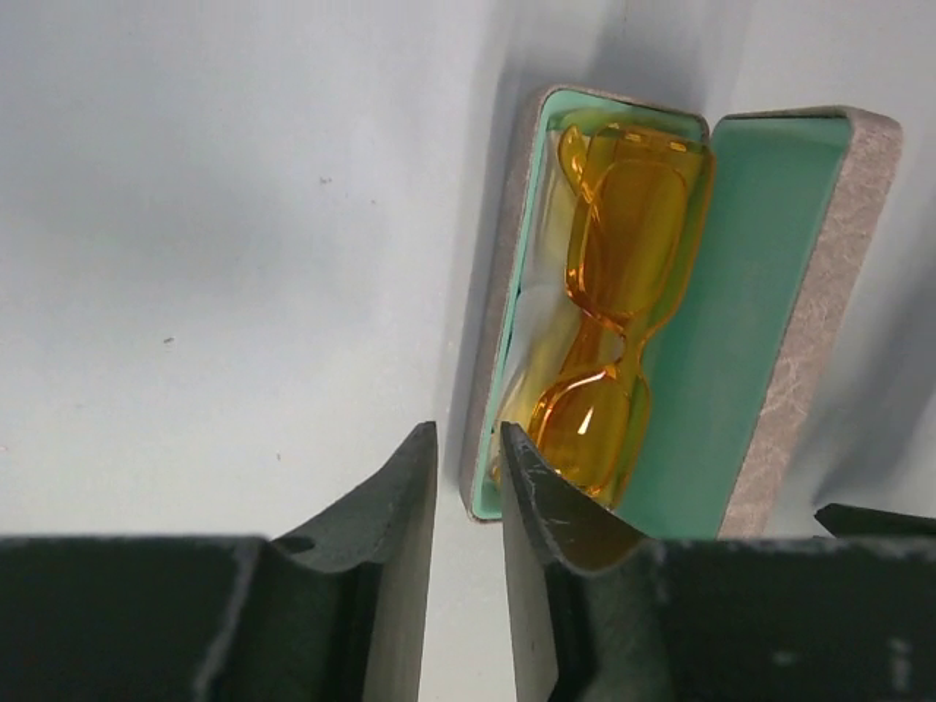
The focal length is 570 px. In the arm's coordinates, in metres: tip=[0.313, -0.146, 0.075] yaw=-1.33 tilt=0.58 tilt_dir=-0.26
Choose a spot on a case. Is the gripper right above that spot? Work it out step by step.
Case: at (805, 176)
Spot straight below the gripper: (413, 341)
Offset right in the picture ≈ 0.094 m
Offset up in the picture ≈ 0.059 m
Picture right, in the arm's axes = (cos(yaw), sin(yaw)) = (cos(-1.33), sin(-1.33)) = (0.238, -0.971)
Picture up, in the arm's axes = (-sin(yaw), cos(yaw)) = (0.971, 0.238)
Move = offset right · picture right + offset up · picture up = 0.094 · (0.238, -0.971) + 0.059 · (0.971, 0.238) = (0.080, -0.077) m
Target = tip + move = (0.313, -0.146) + (0.080, -0.077) = (0.393, -0.223) m
Distance to move = √(0.080² + (-0.077)²) = 0.111 m
Lined up (within 0.02 m)? 0.111 ≥ 0.02, so no
